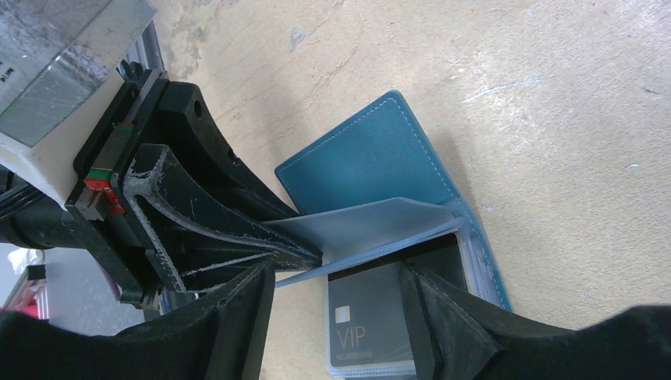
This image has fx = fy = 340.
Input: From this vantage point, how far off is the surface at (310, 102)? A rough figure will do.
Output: 0.25m, roughly.
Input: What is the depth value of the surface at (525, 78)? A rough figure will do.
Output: Looks like 0.16m.
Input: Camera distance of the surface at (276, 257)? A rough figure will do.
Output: Roughly 0.18m from the viewpoint.
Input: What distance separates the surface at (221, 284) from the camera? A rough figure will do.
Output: It's about 0.19m away.
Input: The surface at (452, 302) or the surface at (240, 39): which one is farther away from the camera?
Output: Probably the surface at (240, 39).
